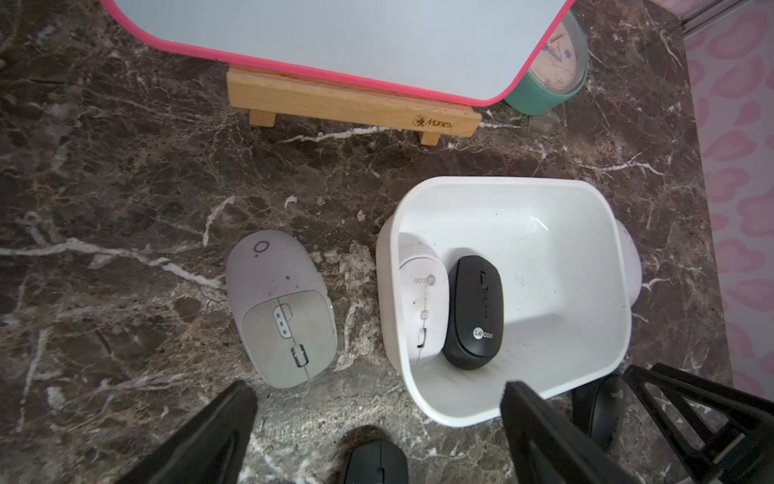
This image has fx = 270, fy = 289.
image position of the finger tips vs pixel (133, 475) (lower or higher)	higher
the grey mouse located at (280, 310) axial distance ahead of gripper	7.6 cm
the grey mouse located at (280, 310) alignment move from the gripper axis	6.3 cm to the left; 2.9 cm down
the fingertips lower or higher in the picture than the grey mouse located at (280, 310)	lower
